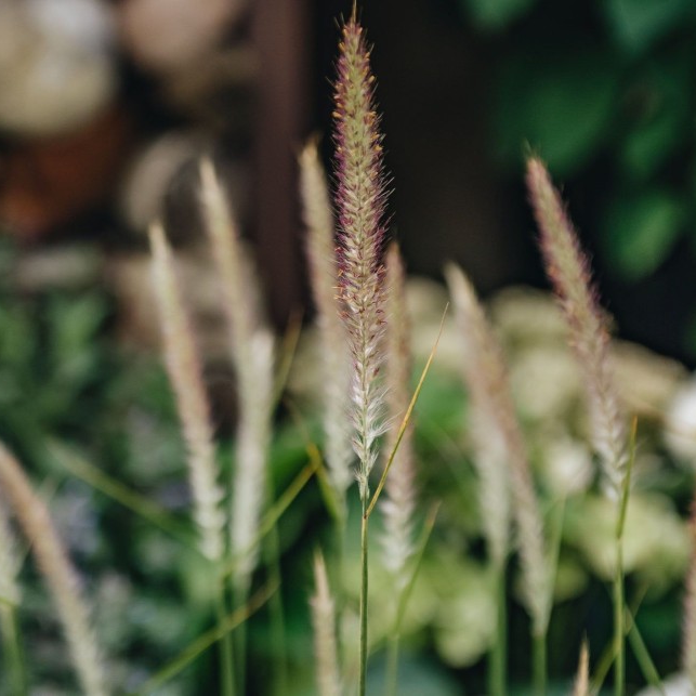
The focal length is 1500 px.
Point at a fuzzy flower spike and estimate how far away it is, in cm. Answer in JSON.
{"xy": [359, 238], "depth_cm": 32.6}
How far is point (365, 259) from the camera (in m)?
0.326
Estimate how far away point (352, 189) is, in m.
0.325
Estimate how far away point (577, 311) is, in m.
0.360
